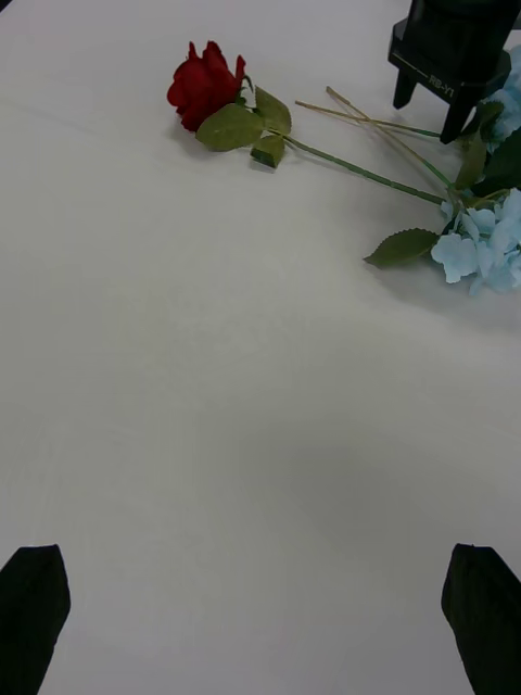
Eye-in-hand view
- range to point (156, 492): 12.7 inches.
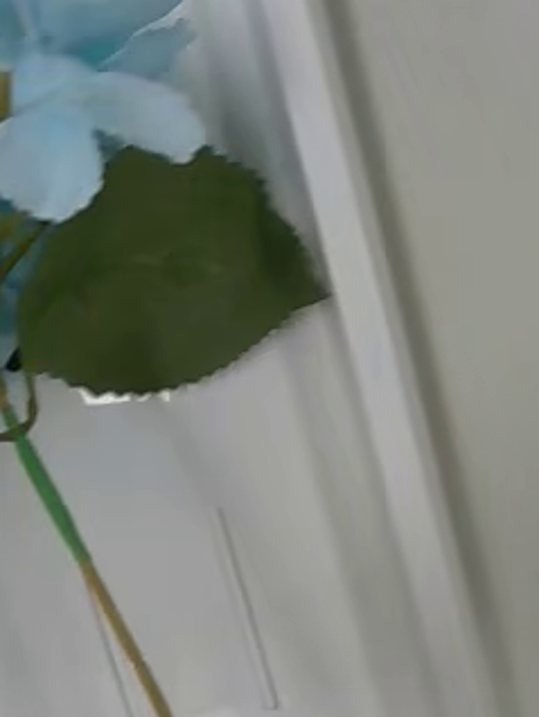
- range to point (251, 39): 11.5 inches.
